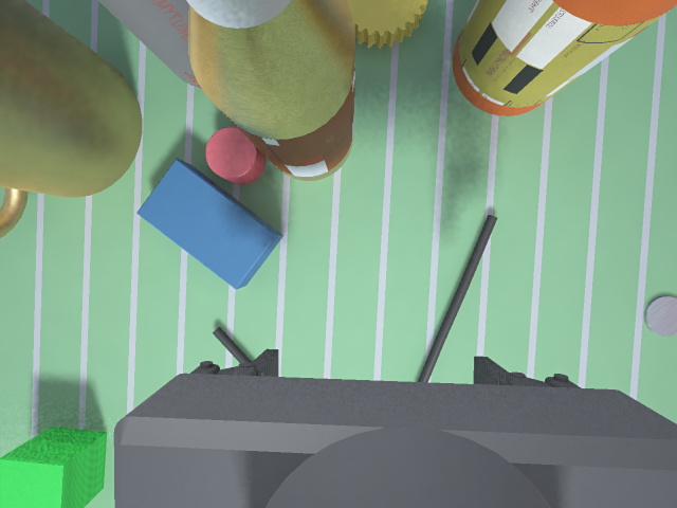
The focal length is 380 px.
Answer this for the image: the bottle at (x=280, y=76) closer to the camera than the coin at (x=661, y=315)? -> yes
Answer this for the image: the cylinder at (x=234, y=157) closer to the camera than pixel (x=29, y=356)? -> yes
What depth would a depth sensor at the camera report for pixel (x=106, y=386)? -> The camera is 0.237 m from pixel (x=106, y=386).
Give the depth of the block at (x=209, y=223) relative to the camera. -> Looks like 0.208 m.
